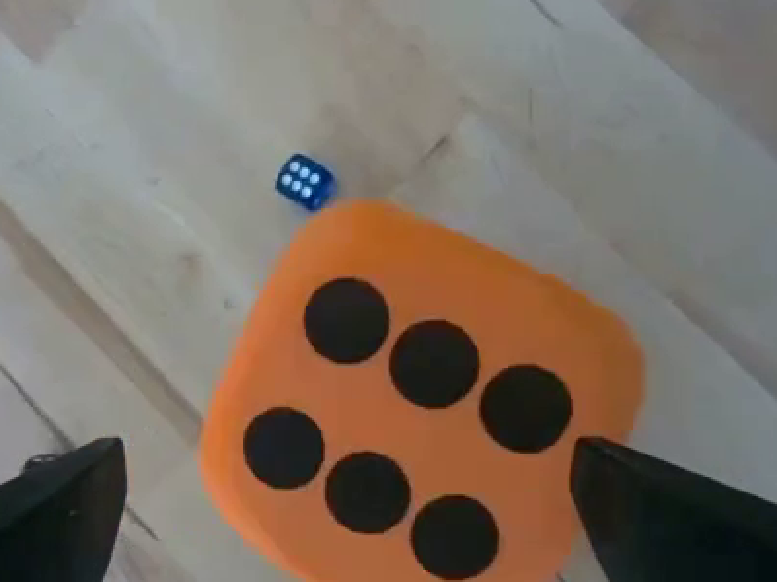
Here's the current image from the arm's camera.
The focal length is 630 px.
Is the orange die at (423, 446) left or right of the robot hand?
right
